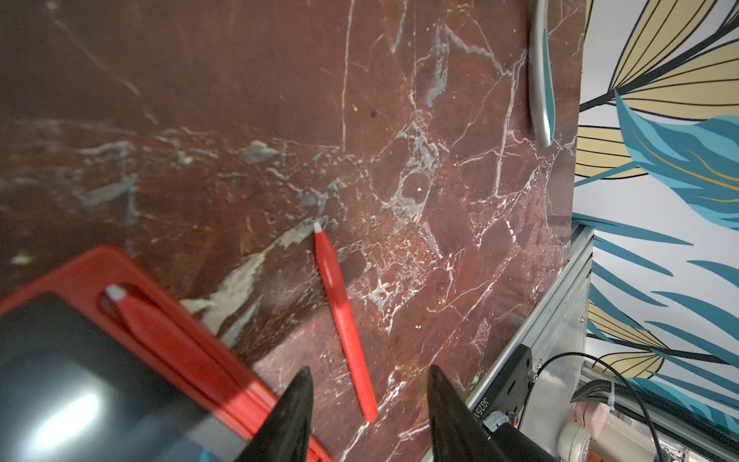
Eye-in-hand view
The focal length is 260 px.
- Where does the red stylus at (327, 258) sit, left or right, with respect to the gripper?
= left
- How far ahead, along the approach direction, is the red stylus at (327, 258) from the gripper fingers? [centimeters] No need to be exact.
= 3
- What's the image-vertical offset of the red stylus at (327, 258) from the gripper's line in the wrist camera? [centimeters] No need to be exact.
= 3 up
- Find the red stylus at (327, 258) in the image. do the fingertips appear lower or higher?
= lower
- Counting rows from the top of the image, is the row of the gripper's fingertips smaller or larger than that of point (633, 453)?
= smaller
